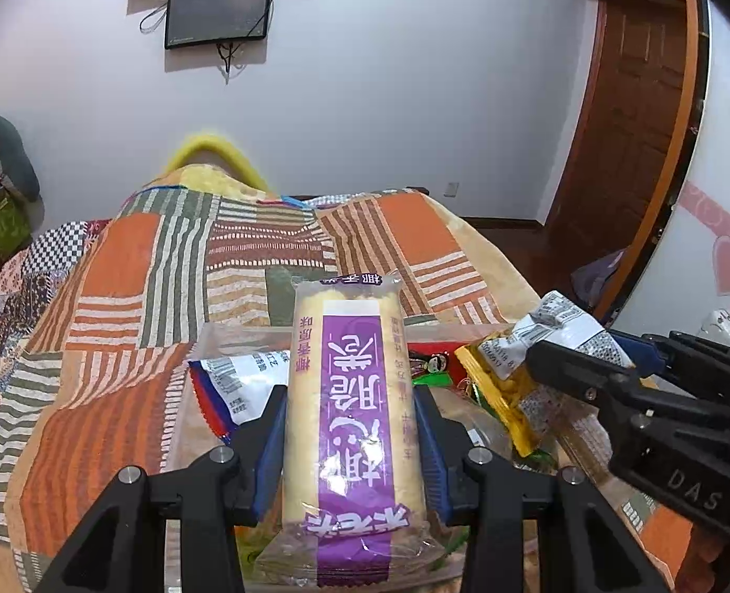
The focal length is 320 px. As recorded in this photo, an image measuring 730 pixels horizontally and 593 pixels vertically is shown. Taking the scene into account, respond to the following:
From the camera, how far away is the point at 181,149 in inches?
42.77

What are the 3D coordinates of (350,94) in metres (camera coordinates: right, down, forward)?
(-0.054, -0.879, 1.205)

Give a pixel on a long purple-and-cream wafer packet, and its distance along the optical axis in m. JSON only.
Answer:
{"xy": [352, 435], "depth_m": 0.093}

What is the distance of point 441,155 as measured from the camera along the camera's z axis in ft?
5.110

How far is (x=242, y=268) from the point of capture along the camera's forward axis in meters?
0.425

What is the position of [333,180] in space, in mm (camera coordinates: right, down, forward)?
(-144, -548, 1461)

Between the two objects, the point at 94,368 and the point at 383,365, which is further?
the point at 94,368

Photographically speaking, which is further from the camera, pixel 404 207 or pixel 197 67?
pixel 197 67

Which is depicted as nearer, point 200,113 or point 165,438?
point 165,438

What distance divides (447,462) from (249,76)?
1.397 m

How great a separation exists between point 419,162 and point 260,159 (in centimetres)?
78.6

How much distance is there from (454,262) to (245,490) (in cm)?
50.2

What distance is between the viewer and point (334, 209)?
642 mm

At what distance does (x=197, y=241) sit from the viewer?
0.457 meters

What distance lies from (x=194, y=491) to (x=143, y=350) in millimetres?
367

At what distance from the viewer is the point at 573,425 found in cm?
12.7

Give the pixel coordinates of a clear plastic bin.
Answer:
[247, 334]

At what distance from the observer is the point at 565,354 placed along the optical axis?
0.110 meters

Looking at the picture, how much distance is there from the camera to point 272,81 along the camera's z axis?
1057 mm

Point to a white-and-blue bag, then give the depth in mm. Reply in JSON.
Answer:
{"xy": [242, 386], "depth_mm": 142}
